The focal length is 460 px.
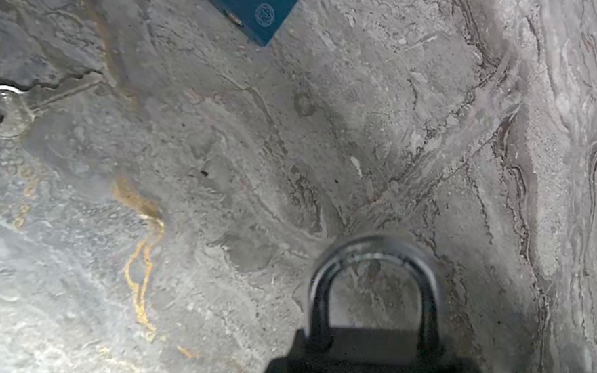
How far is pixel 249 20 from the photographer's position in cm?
21.1

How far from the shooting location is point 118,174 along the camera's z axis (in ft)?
0.70

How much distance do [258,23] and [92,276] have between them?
126mm

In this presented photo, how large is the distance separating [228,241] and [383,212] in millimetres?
100

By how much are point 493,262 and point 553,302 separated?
11.0 centimetres

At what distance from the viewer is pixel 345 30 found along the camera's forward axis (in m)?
0.25

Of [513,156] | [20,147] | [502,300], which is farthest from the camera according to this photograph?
[502,300]

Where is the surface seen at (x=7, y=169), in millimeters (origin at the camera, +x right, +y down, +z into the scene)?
(-108, -8, 197)

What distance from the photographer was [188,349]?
24.9 centimetres

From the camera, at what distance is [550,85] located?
0.35 meters

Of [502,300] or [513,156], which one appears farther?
[502,300]

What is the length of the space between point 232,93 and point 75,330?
4.54 inches

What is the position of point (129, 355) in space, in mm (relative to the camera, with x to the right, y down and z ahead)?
(-73, 69, 235)

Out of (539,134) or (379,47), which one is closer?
(379,47)

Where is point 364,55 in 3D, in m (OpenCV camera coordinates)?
(0.040, -0.073, 0.259)

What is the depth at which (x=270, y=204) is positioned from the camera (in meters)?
0.25

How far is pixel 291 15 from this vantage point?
0.23 metres

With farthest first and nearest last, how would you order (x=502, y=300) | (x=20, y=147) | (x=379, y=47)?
(x=502, y=300)
(x=379, y=47)
(x=20, y=147)

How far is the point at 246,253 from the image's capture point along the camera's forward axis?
252 mm

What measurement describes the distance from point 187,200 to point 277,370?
15.1 centimetres

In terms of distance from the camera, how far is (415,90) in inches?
11.13

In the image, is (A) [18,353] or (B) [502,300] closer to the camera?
(A) [18,353]

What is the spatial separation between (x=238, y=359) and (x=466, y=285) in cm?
17.9
